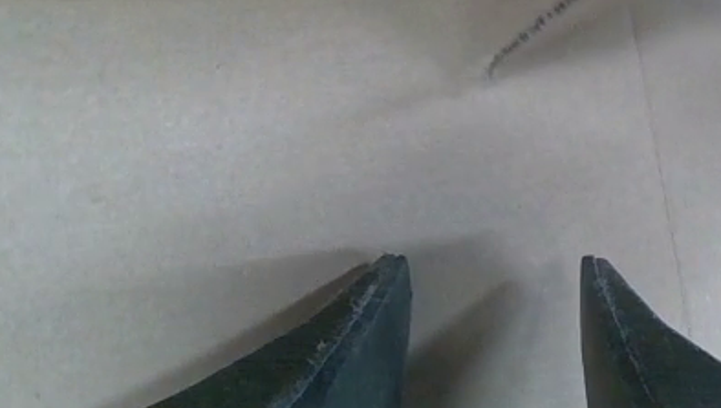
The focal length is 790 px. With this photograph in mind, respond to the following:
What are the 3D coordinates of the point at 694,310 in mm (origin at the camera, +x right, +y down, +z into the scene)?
(76, 25, 172)

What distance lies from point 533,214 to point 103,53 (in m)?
0.086

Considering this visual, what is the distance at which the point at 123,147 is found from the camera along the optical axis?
14.6 cm

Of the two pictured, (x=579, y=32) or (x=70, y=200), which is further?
(x=579, y=32)

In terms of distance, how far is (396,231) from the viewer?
0.156m

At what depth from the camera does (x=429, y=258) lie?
157mm

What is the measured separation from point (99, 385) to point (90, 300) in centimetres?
1.4

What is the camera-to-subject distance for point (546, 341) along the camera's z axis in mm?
162

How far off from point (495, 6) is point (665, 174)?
0.180 feet

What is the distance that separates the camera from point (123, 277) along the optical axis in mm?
144

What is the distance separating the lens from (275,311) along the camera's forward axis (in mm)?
149

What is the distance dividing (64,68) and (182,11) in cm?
2.1

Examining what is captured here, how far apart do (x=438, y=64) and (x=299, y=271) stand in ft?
0.162

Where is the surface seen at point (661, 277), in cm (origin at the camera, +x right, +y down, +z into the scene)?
(6.8, 1.7, 17.1)

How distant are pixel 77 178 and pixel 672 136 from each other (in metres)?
0.122

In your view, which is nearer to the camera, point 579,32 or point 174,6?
point 174,6

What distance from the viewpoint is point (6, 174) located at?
0.141 metres

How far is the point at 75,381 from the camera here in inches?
5.55

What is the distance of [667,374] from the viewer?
85 millimetres

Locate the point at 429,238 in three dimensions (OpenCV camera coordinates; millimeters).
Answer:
(14, 7, 158)
